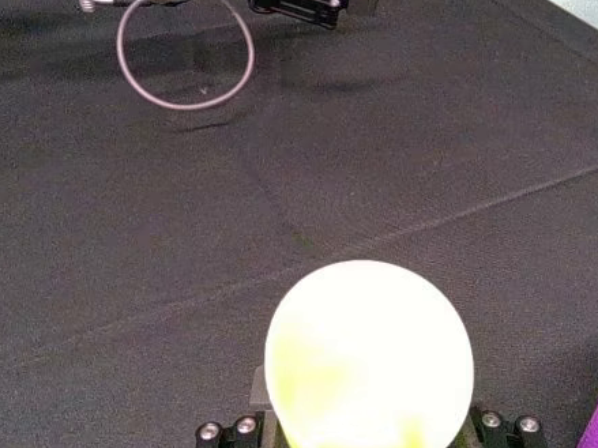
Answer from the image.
<question>Checking: how far is the point at [219, 312] from the point at [211, 271]? [centimetres]</question>
<answer>2.6 cm.</answer>
<question>What's the z-distance of the point at [219, 312] from the camera? [centimetres]</question>
<answer>26.1 cm.</answer>
<question>Between the point at [443, 358] and the point at [546, 176], what's closest to the camera?</question>
<answer>The point at [443, 358].</answer>
<question>Compute the depth difference, the point at [205, 195] minus the point at [209, 350]. [centimetres]</question>
<answer>7.4 cm.</answer>
<question>is the camera less than 10 cm away from the point at [211, 271]</question>
<answer>No.</answer>
<question>Tell me how far into the scene the point at [61, 204] sits, measured from the camera. [centimetres]</question>
<answer>31.6 cm.</answer>
